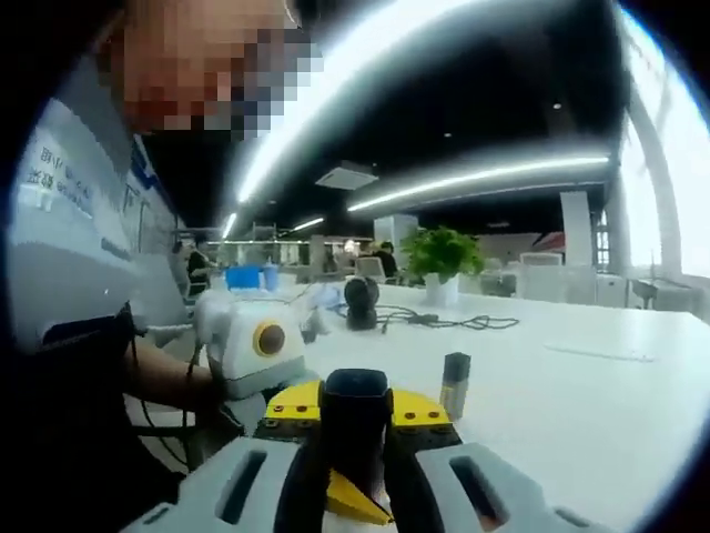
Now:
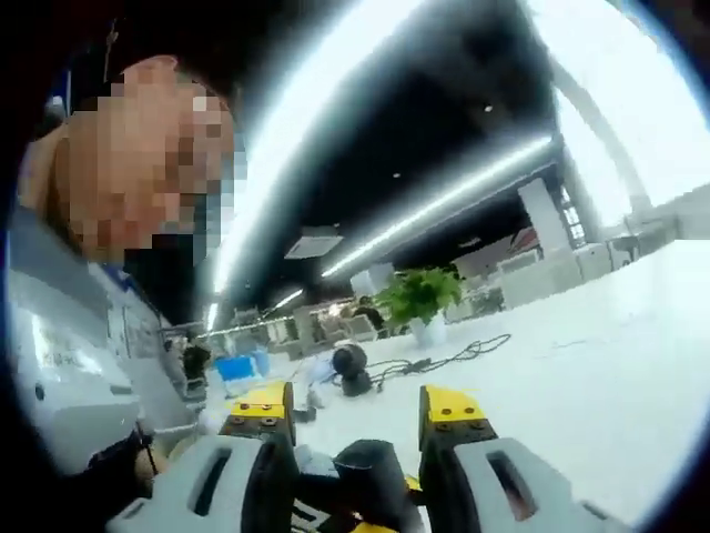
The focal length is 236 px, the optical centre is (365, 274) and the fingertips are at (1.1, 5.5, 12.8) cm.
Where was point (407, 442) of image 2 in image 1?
[402, 384]
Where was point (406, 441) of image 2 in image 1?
[401, 383]
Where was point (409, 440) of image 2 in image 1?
[405, 383]
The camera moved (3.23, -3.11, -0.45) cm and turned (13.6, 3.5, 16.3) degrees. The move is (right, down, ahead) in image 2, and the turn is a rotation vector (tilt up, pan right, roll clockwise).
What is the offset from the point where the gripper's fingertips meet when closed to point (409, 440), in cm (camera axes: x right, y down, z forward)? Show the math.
Same point in image 1: (405, 383)
Lens distortion: too large to triangulate
Estimated depth ≈ 28.3 cm
Right of the camera ≈ 6.6 cm
Down from the camera ≈ 24.7 cm
From the fingertips = (right, down, depth) − fingertips = (6.6, 24.7, 28.3) − (1.1, 5.5, 12.8) = (5.5, 19.2, 15.5) cm
Would the fingertips close on that exact spot? no
